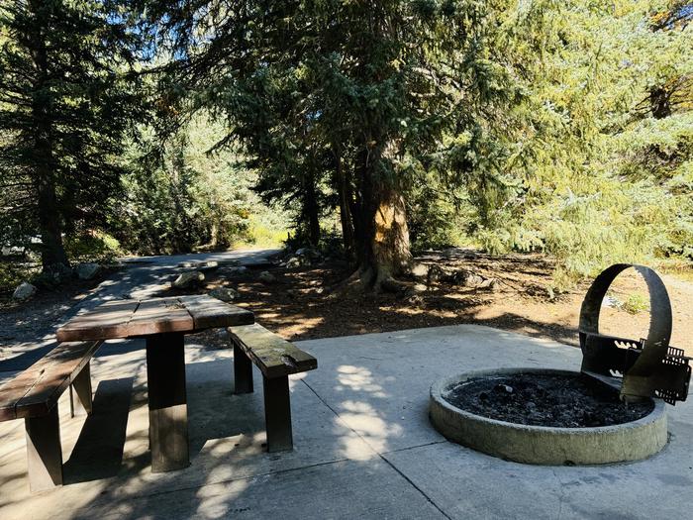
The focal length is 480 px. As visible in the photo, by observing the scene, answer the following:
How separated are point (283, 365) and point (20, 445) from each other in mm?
2138

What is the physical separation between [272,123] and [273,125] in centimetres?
10

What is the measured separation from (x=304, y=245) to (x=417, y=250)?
4.86 metres

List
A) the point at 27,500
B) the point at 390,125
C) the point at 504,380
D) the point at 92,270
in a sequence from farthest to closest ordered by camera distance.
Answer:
the point at 92,270 → the point at 390,125 → the point at 504,380 → the point at 27,500

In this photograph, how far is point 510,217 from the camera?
796 centimetres

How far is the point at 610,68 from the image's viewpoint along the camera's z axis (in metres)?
7.06

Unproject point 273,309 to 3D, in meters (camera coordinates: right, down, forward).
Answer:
(-1.48, 1.00, 9.71)

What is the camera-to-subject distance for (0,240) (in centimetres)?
1092

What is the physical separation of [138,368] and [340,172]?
9.55 meters

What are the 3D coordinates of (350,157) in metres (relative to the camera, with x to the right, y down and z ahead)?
(0.11, -2.60, 12.19)

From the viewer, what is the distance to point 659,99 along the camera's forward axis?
13461 mm

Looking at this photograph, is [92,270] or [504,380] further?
[92,270]

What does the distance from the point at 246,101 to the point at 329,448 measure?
5.73 m

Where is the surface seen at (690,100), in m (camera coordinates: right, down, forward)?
(9.82, -4.55, 13.66)

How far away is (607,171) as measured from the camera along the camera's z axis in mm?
8531

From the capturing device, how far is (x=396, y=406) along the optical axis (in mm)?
3998

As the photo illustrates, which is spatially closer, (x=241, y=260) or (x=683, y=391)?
(x=683, y=391)

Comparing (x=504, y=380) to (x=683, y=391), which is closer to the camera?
(x=683, y=391)

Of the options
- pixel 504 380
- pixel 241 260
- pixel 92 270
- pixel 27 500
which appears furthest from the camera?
pixel 241 260

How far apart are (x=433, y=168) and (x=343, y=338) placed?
300cm

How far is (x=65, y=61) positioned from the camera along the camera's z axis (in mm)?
13453

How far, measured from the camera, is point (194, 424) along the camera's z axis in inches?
148

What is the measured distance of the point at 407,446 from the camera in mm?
3240
